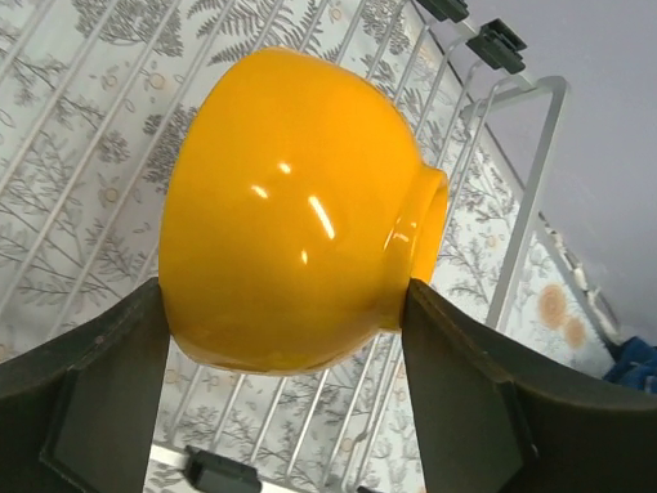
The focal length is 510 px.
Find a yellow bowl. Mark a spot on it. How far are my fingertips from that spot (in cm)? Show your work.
Where the fingertips would meet: pixel (288, 290), depth: about 14.9 cm
Yellow bowl: pixel (305, 210), depth: about 12.8 cm
Ahead = object depth - fingertip depth = 12.8 - 14.9 = -2.1 cm
Right of the fingertips: about 0.5 cm
Down from the fingertips: about -2.3 cm
Distance = sqrt(ahead^2 + right^2 + down^2) = sqrt((-2.1)^2 + 0.5^2 + (-2.3)^2) = 3.2 cm
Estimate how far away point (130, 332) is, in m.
0.103
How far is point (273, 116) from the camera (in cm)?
13.3
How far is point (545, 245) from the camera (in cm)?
45.8
